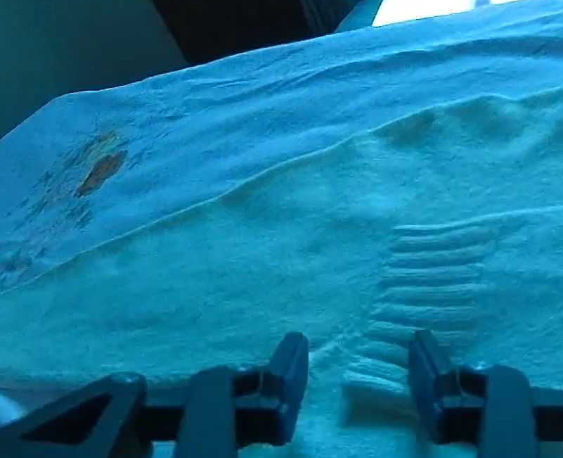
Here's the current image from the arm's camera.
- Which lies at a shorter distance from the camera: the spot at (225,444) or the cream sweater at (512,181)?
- the spot at (225,444)
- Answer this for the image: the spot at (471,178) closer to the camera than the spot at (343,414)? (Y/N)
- N
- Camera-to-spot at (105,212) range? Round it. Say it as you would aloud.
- forty-two centimetres
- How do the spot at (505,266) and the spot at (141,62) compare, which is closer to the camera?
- the spot at (505,266)
